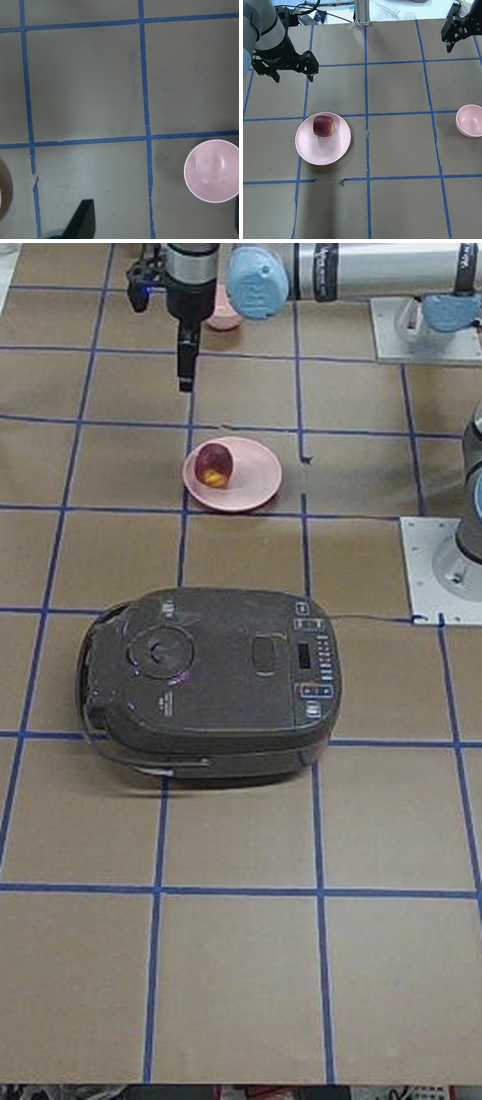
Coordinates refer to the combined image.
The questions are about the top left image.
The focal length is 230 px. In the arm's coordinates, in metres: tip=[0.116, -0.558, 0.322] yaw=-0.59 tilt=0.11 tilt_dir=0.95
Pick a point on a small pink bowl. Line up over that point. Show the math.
Small pink bowl: at (216, 171)
Spot straight below the gripper: (153, 148)
Error right in the image ≈ 0.129 m
Error up in the image ≈ -0.049 m
Image right, in the arm's axes = (cos(yaw), sin(yaw)) = (cos(-0.59), sin(-0.59)) = (0.831, -0.556)
Image up, in the arm's axes = (-sin(yaw), cos(yaw)) = (0.556, 0.831)
Move = error right · image right + error up · image up = 0.129 · (0.831, -0.556) + (-0.049) · (0.556, 0.831) = (0.080, -0.112) m
Goal = tip + move = (0.116, -0.558) + (0.080, -0.112) = (0.196, -0.670) m
Distance to move = √(0.080² + (-0.112)²) = 0.138 m
Lined up to begin with (within 0.02 m)? 0.138 ≥ 0.02, so no
